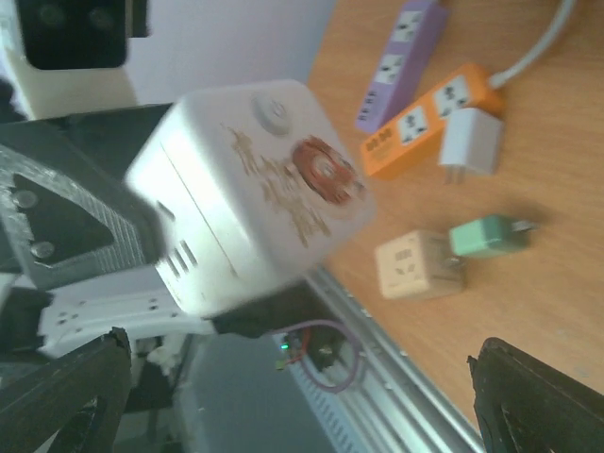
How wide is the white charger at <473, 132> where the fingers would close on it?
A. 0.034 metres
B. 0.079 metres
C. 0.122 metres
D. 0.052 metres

D. 0.052 metres

